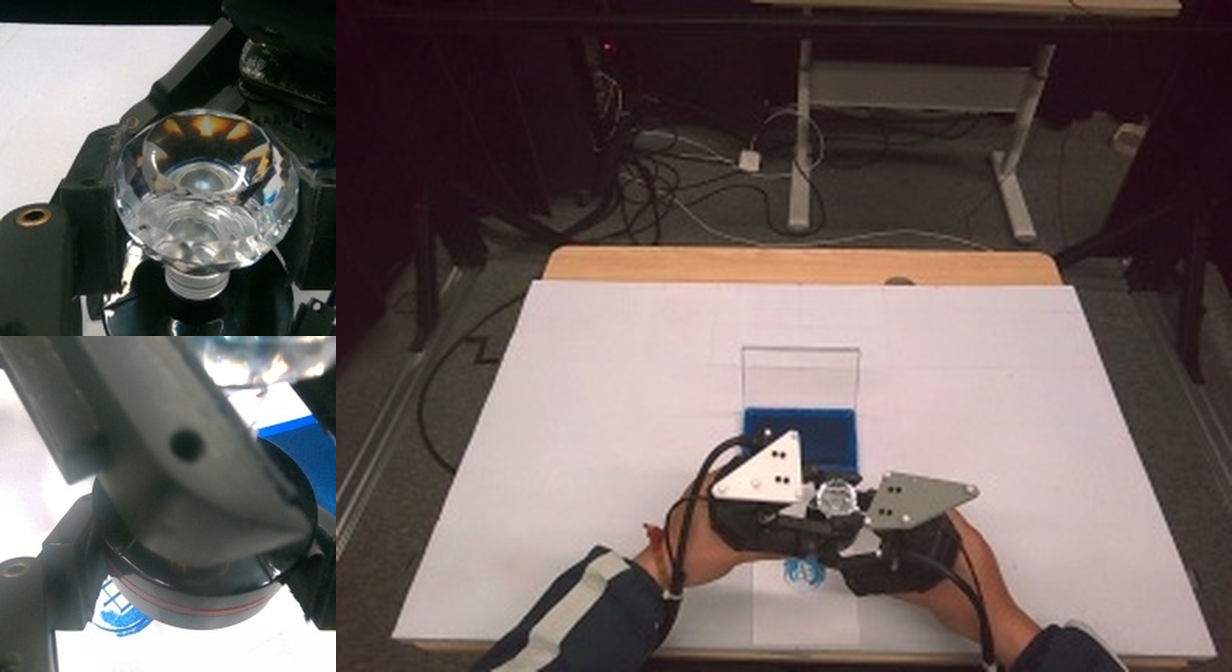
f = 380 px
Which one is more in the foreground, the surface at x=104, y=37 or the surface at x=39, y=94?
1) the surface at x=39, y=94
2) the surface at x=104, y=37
1
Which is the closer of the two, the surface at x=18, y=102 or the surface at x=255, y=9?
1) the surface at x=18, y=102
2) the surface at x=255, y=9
2
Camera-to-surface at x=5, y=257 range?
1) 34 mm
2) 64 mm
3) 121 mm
2
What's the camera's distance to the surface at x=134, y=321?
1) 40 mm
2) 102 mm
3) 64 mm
2
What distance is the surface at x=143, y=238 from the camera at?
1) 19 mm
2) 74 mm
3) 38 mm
2
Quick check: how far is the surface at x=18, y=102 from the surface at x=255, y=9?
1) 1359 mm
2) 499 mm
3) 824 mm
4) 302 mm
4
